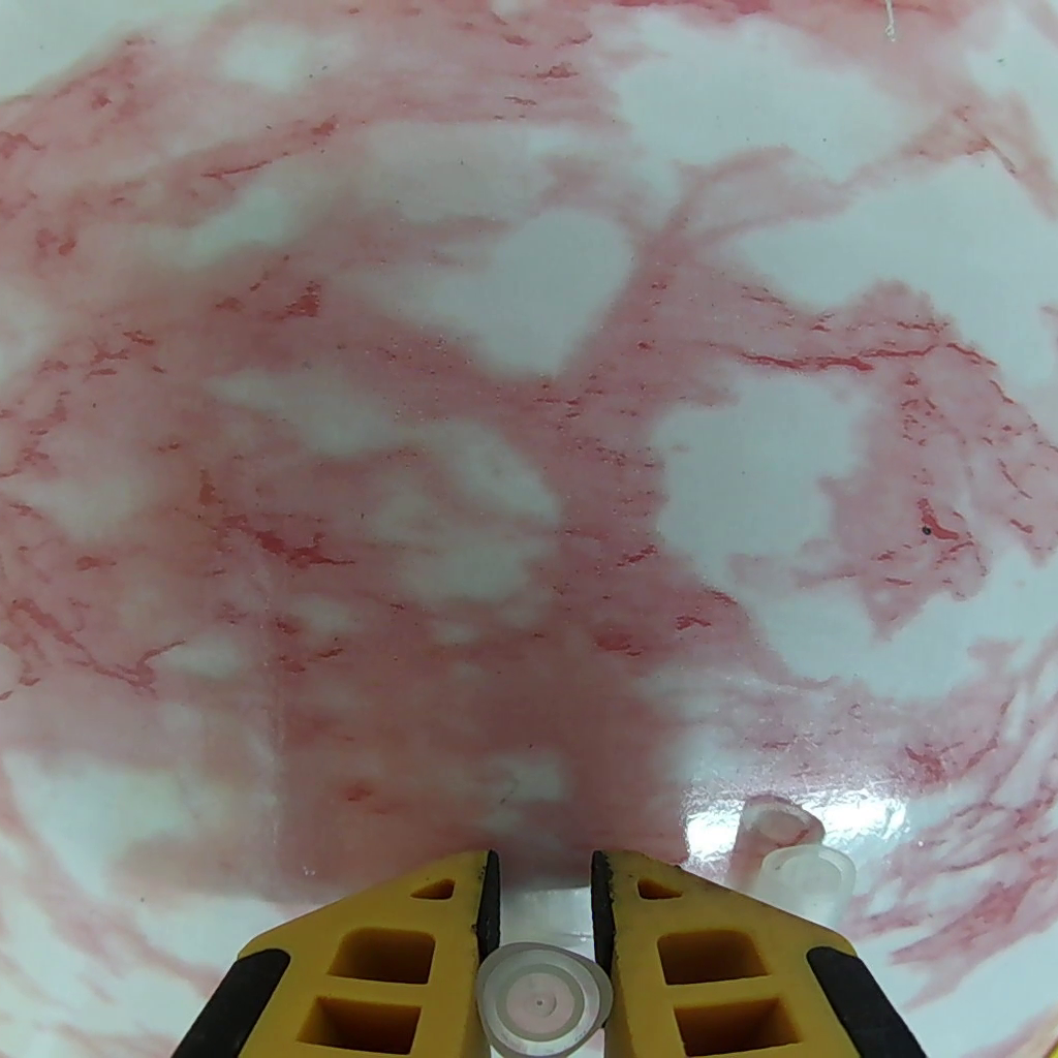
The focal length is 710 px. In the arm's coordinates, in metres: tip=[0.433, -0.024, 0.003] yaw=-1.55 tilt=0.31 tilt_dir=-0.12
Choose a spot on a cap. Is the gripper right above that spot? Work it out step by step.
Cap: at (542, 997)
Going straight down, the gripper lands at: (505, 856)
Offset right in the image ≈ 0.002 m
Offset up in the image ≈ 0.001 m
Image right, in the arm's axes = (cos(yaw), sin(yaw)) = (cos(-1.55), sin(-1.55)) = (0.021, -1.000)
Image up, in the arm's axes = (-sin(yaw), cos(yaw)) = (1.000, 0.021)
Move = offset right * image right + offset up * image up = 0.002 * (0.021, -1.000) + 0.001 * (1.000, 0.021) = (0.001, -0.002) m
New position = tip + move = (0.433, -0.024) + (0.001, -0.002) = (0.434, -0.026) m
Distance to move = sqrt(0.001^2 + (-0.002)^2) = 0.002 m
Lined up (within 0.02 m)? 0.002 < 0.02, so yes
